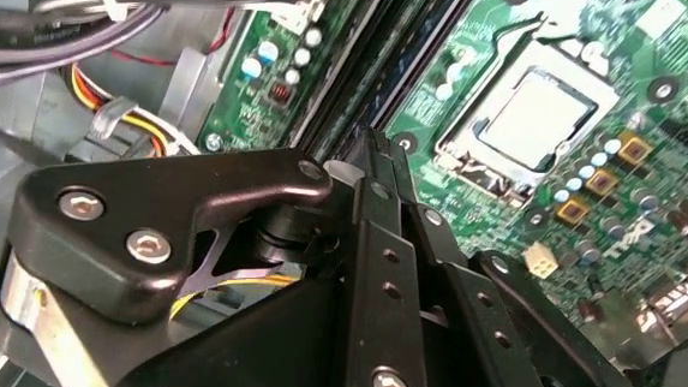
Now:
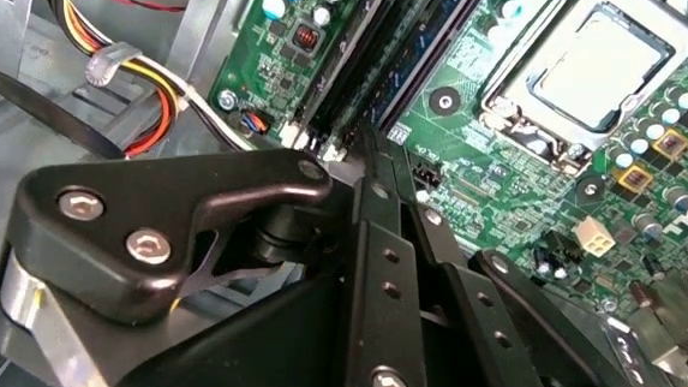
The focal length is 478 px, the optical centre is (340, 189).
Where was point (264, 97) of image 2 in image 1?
[246, 140]
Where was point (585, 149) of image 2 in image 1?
[528, 186]
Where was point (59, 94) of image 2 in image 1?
[67, 145]
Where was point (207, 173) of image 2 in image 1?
on the gripper
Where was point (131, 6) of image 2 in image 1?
[129, 61]
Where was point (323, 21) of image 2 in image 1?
[294, 80]
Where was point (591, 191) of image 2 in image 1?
[536, 221]
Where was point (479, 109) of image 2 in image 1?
[433, 152]
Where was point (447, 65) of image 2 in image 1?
[405, 113]
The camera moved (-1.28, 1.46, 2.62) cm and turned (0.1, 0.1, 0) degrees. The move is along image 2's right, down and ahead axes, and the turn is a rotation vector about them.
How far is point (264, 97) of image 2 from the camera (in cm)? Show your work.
In image 1: (246, 140)
Lens distortion: small
With the camera's turn undone = (246, 140) rotated by (-0.1, -0.1, 0) degrees = (245, 141)
Shift in y = 141 - 97 = 44 px
Pixels from centre = 141 - 189 = -48 px
Depth = (focal length * move down - pixels from centre * move ahead) / shift = (478 * 1.46 - (-48) * 2.62) / 44 = (697.88 - (-125.76)) / 44 = 823.64 / 44 = 18.7 cm
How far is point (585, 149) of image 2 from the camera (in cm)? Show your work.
In image 1: (528, 186)
Lens distortion: small
With the camera's turn undone = (528, 186) rotated by (-0.1, -0.1, 0) degrees = (527, 187)
Shift in x = 527 - 585 = -58 px
Pixels from centre = 527 - 340 = 187 px
Depth = (focal length * move right - pixels from centre * move ahead) / shift = (478 * (-1.28) - 187 * 2.62) / (-58) = (-611.84 - 489.94) / (-58) = -1101.78 / (-58) = 19.0 cm
